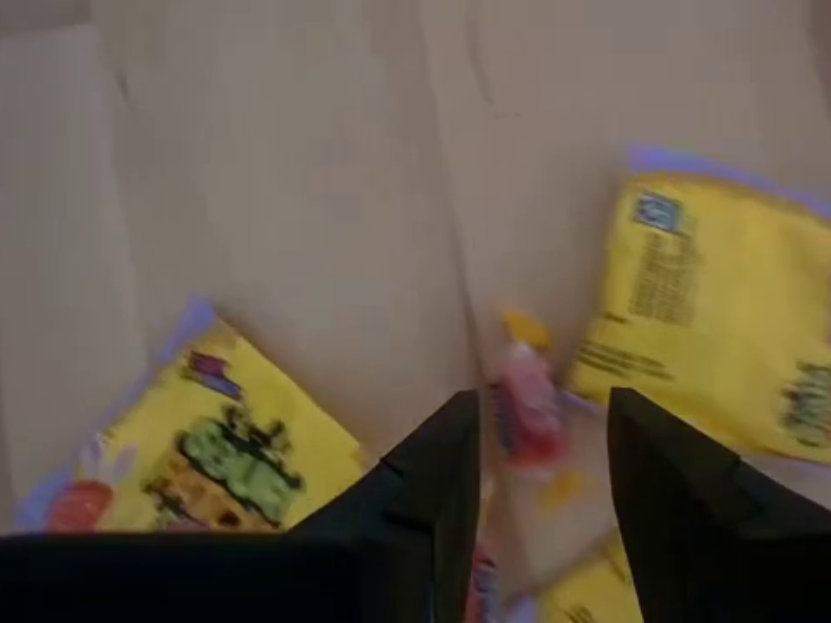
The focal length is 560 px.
I need to move sideways to line up with the yellow candy packet at column 733, row 321, and the move is 5.6 centimeters right.
Moving straight along its axis, the tool tip reaches the level of the yellow candy packet at column 733, row 321 after 4.0 centimeters.
